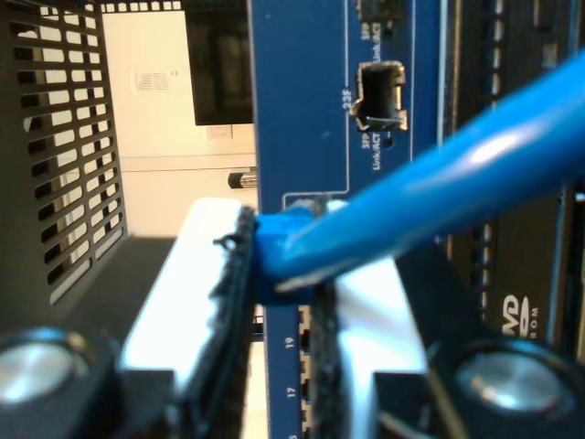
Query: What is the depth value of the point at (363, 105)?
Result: Close to 5.1 in.
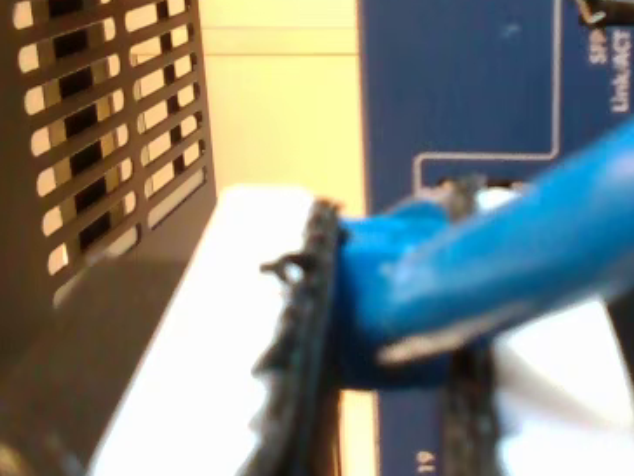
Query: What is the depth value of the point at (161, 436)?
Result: Close to 2.8 in.
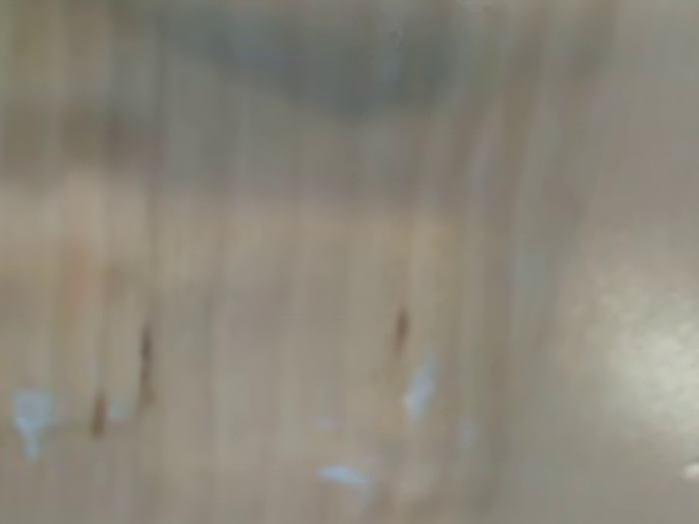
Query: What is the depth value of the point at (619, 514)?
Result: Close to 6.0 in.
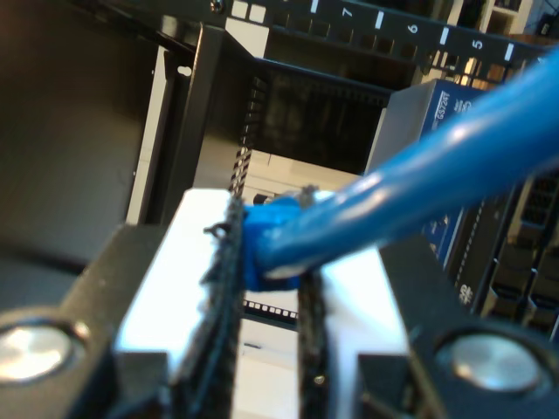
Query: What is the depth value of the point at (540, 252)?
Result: Close to 14.7 in.
